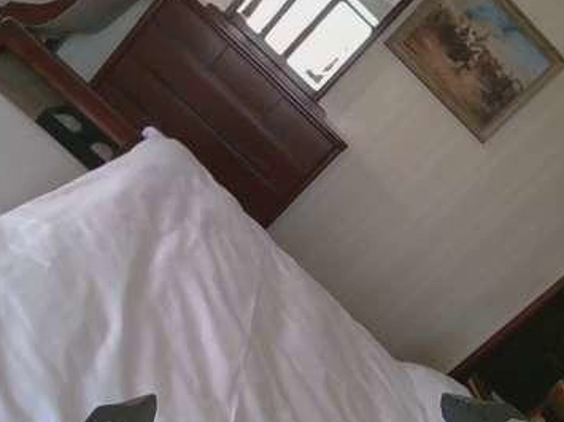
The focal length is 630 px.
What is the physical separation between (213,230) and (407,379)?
0.773 metres

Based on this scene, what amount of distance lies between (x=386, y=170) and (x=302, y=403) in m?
2.741

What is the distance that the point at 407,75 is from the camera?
355.9 centimetres

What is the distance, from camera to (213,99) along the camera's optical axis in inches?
124.38

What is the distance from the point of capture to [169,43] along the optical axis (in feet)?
10.162

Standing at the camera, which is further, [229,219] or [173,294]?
[229,219]

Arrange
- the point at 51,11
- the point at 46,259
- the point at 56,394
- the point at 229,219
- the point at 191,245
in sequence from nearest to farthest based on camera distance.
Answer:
1. the point at 56,394
2. the point at 46,259
3. the point at 191,245
4. the point at 229,219
5. the point at 51,11

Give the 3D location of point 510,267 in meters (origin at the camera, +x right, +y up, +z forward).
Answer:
(1.382, -0.344, 3.798)

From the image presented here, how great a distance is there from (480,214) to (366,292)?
818 millimetres

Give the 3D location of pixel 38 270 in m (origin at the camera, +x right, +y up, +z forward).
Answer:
(-0.313, -0.077, 0.793)

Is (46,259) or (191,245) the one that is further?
(191,245)

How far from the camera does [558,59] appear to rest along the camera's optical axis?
3517 millimetres

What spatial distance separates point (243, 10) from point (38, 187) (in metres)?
2.354

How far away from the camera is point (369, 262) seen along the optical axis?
3809 millimetres

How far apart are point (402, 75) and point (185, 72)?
1.224 metres

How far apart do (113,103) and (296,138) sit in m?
0.934

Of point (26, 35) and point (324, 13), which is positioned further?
point (324, 13)

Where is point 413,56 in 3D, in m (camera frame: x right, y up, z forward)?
(0.721, 0.843, 3.527)

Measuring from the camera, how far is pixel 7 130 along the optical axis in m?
1.446

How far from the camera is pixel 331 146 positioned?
3197 mm

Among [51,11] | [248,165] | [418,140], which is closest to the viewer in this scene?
[51,11]

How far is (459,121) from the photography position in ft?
11.836

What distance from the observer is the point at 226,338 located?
1013mm
